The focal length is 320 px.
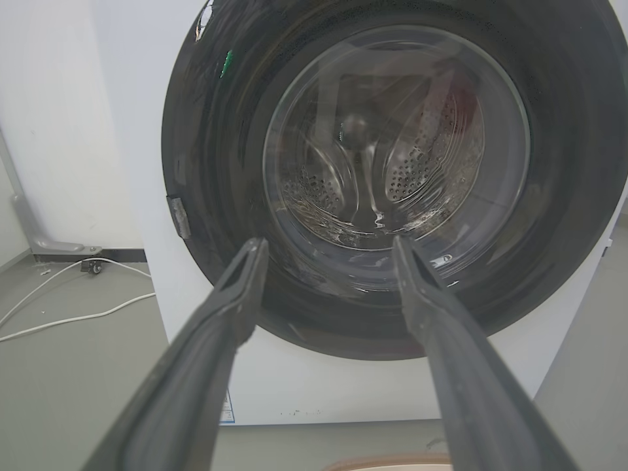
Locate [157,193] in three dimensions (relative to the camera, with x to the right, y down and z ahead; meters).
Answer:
(-0.175, -0.048, 0.372)

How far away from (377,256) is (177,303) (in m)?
0.28

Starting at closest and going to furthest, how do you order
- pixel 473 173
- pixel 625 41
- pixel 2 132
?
pixel 625 41 → pixel 473 173 → pixel 2 132

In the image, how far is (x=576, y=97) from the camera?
286 millimetres

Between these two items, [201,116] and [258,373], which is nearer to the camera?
[201,116]

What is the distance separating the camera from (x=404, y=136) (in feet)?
1.27

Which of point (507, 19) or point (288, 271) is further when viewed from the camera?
point (288, 271)

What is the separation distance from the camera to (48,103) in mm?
881

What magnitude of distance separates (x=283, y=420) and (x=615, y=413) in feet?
2.16

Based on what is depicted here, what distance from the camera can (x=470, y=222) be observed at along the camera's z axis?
42.5 cm

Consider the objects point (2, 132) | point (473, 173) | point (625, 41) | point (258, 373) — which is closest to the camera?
point (625, 41)

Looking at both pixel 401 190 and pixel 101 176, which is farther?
pixel 101 176

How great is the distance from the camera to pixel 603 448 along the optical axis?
53.2 cm

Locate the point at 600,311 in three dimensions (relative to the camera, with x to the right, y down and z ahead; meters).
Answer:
(0.809, 0.216, 0.841)

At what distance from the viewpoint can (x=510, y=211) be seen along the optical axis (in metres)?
0.38

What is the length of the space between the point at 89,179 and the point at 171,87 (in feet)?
2.85

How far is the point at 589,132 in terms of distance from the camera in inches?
11.72

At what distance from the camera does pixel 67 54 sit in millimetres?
824

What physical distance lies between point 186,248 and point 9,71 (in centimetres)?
89.6

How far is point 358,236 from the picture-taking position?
457mm

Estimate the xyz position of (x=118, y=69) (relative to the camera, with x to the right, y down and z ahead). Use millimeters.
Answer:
(-191, -162, 317)

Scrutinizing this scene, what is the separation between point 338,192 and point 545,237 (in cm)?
25.6

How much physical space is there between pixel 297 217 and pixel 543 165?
292 millimetres
